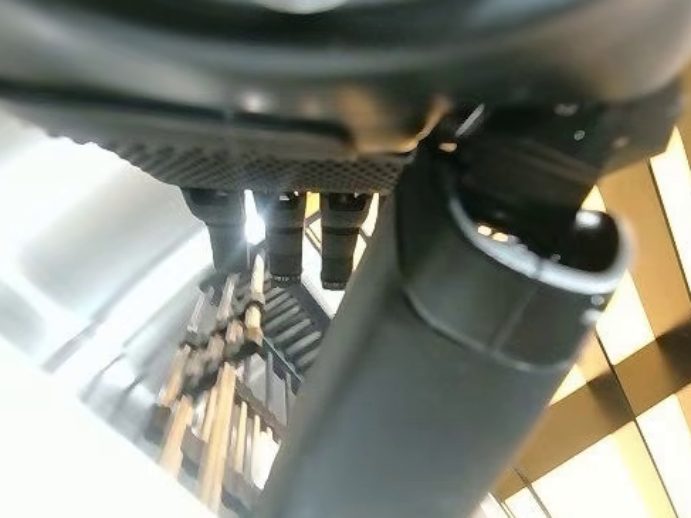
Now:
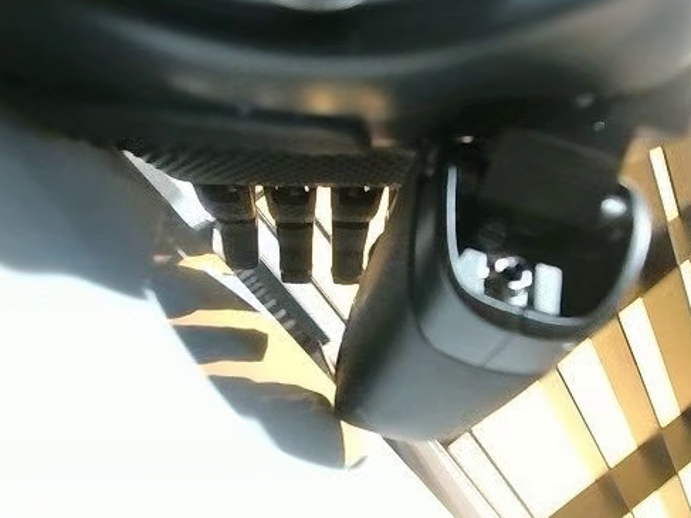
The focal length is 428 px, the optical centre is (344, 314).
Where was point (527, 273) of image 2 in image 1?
moved
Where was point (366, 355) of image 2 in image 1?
on the gripper
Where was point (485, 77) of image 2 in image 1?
on the gripper
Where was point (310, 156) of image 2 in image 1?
on the gripper
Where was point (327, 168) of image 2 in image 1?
on the gripper
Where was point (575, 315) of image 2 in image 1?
on the gripper
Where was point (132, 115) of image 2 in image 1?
on the gripper
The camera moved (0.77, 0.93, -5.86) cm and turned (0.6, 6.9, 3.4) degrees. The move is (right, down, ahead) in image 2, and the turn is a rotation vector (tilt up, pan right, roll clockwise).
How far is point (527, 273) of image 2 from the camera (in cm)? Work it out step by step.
Match in image 1: it moved, so can't triangulate
Depth ~ 5.0 cm
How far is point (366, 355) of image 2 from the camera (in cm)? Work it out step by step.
Match in image 1: it moves with the camera, so can't triangulate
Depth ~ 6.8 cm
